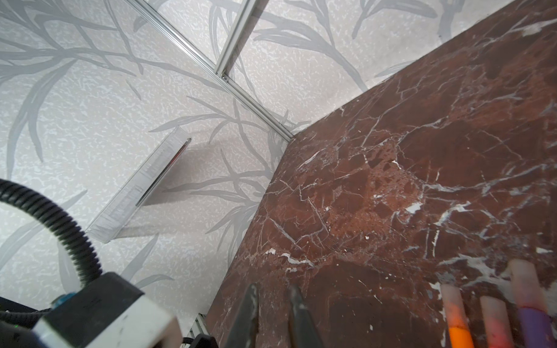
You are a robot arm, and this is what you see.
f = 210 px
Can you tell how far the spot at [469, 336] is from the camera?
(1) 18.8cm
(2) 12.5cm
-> (1) 18.8cm
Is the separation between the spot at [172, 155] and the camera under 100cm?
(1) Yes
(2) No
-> (1) Yes
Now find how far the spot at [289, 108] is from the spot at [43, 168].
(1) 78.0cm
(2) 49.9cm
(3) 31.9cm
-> (1) 78.0cm
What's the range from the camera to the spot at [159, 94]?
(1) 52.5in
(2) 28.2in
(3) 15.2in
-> (2) 28.2in
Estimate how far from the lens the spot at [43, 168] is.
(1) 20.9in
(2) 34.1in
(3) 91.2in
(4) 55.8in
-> (1) 20.9in
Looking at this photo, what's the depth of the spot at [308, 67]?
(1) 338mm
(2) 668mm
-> (2) 668mm
